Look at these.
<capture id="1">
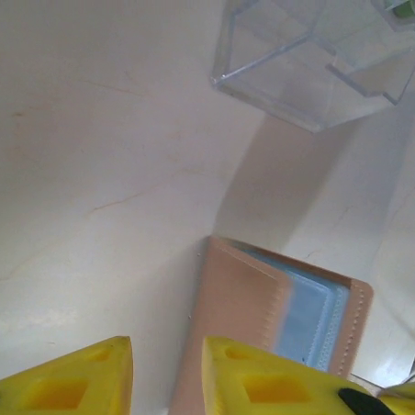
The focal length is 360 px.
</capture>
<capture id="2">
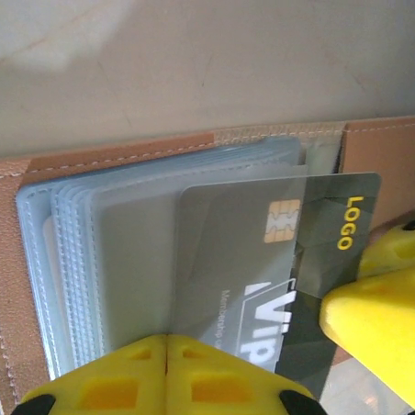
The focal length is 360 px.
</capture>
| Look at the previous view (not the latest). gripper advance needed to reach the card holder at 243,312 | 6.2 cm |
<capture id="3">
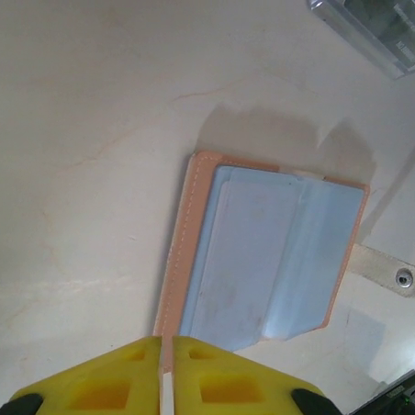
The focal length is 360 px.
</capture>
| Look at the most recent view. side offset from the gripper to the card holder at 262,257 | 4.9 cm right |
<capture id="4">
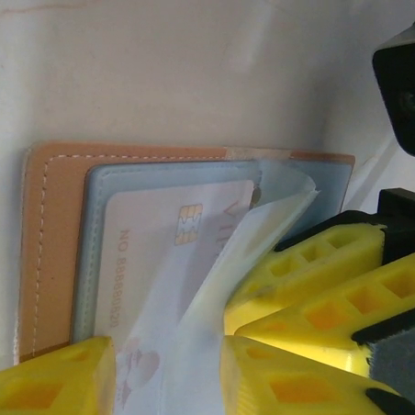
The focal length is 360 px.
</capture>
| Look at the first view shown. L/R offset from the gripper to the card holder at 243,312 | 3.6 cm right |
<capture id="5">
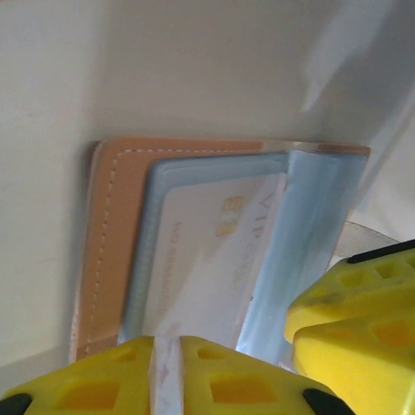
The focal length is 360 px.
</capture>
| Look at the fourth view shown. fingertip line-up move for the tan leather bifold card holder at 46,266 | 2.7 cm left and 2.7 cm up |
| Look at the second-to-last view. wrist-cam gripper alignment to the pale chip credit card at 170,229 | 0.1 cm right and 2.5 cm up |
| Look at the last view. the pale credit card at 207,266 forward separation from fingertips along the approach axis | 2.4 cm |
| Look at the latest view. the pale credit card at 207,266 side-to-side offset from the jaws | 1.2 cm right |
